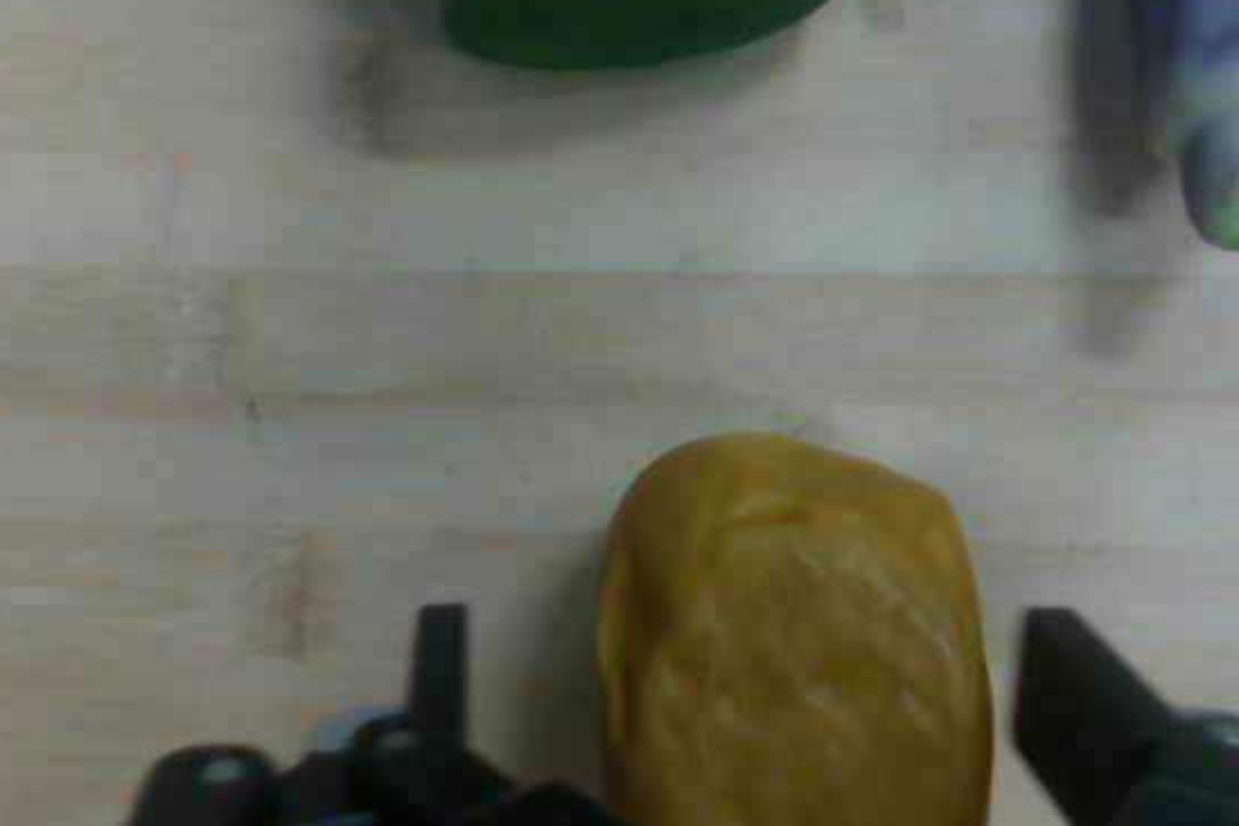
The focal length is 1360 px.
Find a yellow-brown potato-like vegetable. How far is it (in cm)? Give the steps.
Location: (795, 657)
Endpoints: (596, 652), (982, 647)
Size in the image = √((982 - 596)² + (652 - 647)²) = 386 px
True size ≈ 5.2 cm
Distance = focal length × true size / size in the image = 1360 × 5.2 / 386 = 18.3 cm
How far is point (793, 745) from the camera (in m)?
0.178
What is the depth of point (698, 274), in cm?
24.8
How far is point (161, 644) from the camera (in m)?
0.238
